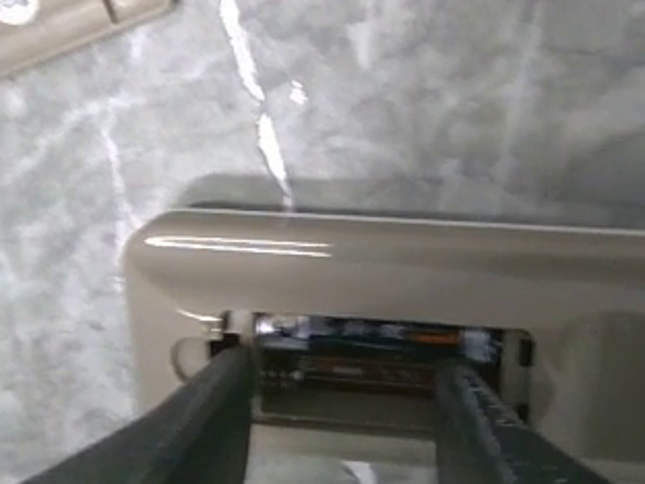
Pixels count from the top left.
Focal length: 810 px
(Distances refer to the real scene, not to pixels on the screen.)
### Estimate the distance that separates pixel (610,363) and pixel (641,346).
about 0.6 centimeters

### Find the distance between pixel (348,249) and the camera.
about 14.4 centimeters

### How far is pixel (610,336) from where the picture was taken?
about 13.2 centimeters

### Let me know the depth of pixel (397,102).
about 15.0 centimeters

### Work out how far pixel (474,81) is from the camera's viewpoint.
about 14.6 centimeters

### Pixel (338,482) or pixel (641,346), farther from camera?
pixel (338,482)

